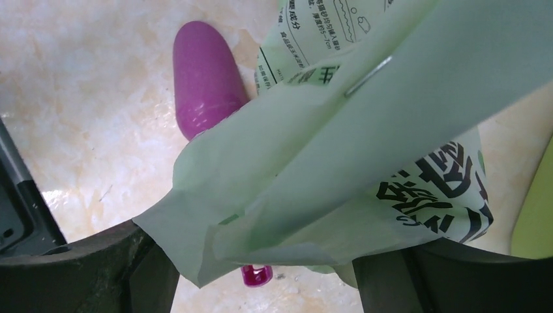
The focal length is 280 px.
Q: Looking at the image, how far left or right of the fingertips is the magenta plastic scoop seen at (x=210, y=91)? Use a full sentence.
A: The sideways correction needed to align the end effector with the magenta plastic scoop seen at (x=210, y=91) is 4.7 cm left.
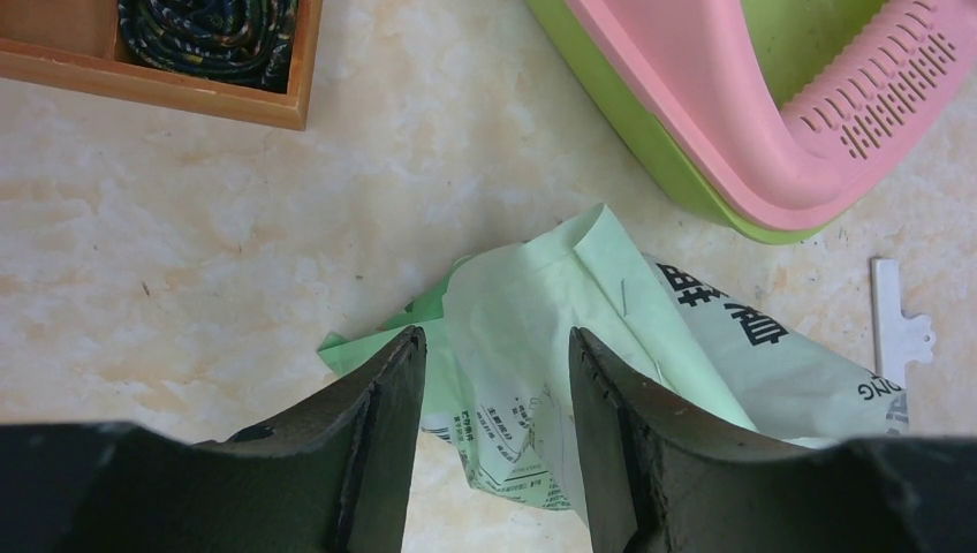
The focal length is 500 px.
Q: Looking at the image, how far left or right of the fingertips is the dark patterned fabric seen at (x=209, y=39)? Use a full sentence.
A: The sideways correction needed to align the end effector with the dark patterned fabric seen at (x=209, y=39) is 14.2 cm left.
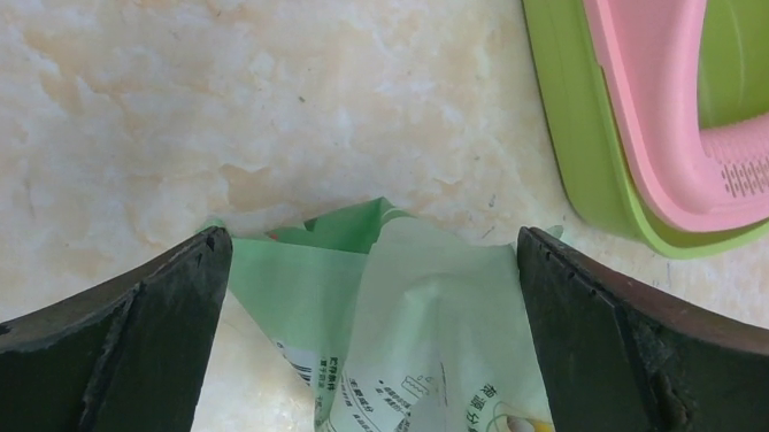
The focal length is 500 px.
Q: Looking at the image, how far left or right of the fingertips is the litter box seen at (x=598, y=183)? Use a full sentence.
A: The sideways correction needed to align the end effector with the litter box seen at (x=598, y=183) is 16.9 cm right.
